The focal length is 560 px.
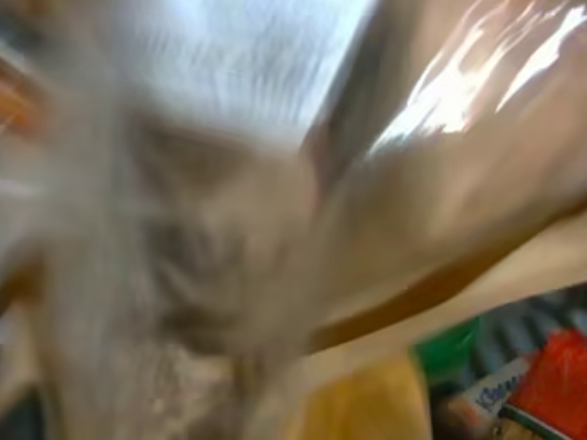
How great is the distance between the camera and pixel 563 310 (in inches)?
13.64

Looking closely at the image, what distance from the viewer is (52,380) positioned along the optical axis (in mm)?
78

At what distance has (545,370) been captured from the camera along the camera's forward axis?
263 millimetres

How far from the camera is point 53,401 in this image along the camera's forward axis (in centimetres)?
7.6
